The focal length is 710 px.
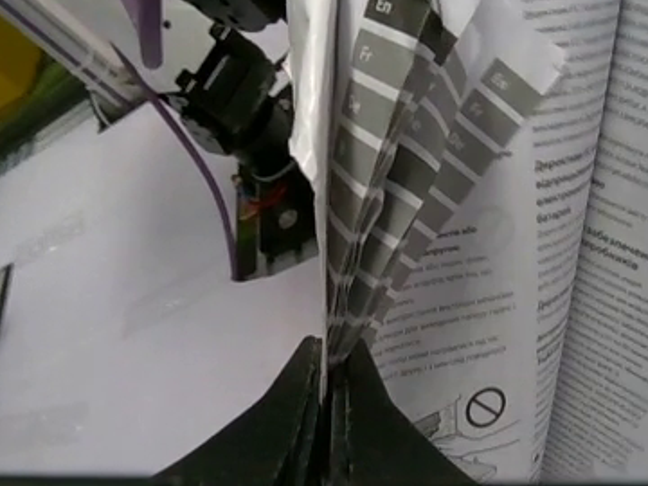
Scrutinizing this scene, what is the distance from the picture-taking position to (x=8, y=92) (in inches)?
124.58

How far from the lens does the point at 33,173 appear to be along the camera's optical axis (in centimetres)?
103.3

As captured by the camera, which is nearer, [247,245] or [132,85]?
[247,245]

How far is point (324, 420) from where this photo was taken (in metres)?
0.103

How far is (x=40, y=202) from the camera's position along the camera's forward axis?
3.187 feet

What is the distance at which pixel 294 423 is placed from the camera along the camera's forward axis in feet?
0.310

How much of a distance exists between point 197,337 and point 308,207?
151 millimetres

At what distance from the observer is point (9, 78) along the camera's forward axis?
318.1 cm

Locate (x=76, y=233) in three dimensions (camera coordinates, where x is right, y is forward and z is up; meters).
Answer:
(-0.296, 0.865, 0.011)

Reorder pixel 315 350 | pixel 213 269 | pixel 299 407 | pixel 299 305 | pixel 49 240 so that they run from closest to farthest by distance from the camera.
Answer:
pixel 299 407
pixel 315 350
pixel 299 305
pixel 213 269
pixel 49 240

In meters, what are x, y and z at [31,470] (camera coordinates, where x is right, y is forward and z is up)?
(-0.278, 0.676, -0.217)

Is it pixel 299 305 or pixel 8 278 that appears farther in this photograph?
pixel 8 278

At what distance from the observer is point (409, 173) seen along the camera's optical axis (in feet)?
0.424

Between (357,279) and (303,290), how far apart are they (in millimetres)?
443

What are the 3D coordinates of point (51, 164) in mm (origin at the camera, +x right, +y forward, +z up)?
(-379, 1009, 108)

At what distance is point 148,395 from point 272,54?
0.388 meters

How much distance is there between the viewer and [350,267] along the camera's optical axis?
130 mm

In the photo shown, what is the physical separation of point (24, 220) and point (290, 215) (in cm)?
50.8

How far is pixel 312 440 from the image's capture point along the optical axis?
8.9cm

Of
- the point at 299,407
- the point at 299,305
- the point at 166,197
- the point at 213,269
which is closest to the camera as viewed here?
the point at 299,407

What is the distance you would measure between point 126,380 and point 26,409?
6.09 inches

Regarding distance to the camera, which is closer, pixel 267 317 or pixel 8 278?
pixel 267 317

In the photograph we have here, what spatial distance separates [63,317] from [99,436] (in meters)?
0.188
